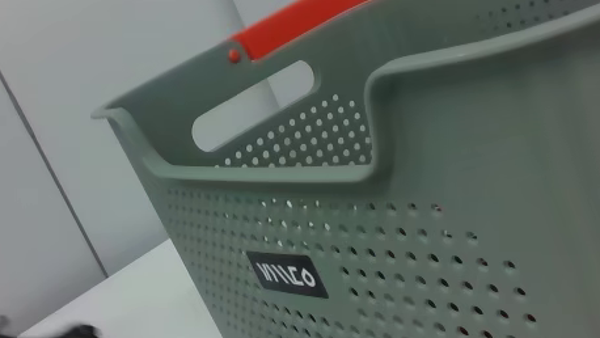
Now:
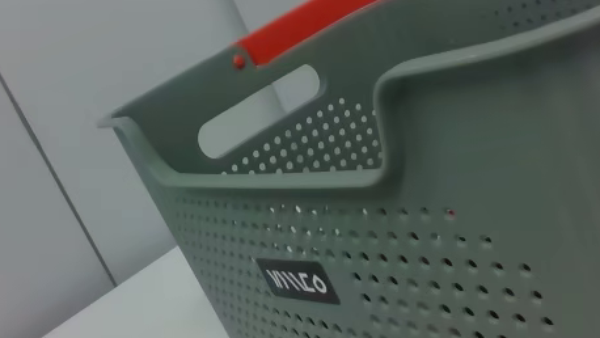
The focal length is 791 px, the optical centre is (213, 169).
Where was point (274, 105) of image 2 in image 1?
[268, 100]
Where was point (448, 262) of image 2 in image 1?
[434, 258]
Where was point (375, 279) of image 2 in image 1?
[363, 274]
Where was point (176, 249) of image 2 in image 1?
[167, 241]
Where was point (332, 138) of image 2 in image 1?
[325, 134]
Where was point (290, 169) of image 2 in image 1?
[282, 164]
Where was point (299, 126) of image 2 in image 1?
[292, 122]
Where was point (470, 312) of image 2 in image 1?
[455, 307]
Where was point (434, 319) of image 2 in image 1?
[419, 313]
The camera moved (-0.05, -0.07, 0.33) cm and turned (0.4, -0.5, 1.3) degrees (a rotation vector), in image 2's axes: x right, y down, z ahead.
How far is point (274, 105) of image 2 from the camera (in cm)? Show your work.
In image 1: (268, 100)
Lens distortion: small
With the camera's turn undone = (268, 100) rotated by (-0.4, 0.5, -1.3) degrees = (273, 104)
Shift in x = 273 - 274 = -1 px, too small to triangulate
Depth by eye: about 94.5 cm
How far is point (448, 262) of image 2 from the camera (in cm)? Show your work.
In image 1: (434, 258)
Lens distortion: small
With the camera's turn undone = (434, 258) rotated by (-0.4, 0.5, -1.3) degrees = (444, 259)
Shift in x = 444 - 448 = -4 px, too small to triangulate
Depth by eye: about 28.1 cm
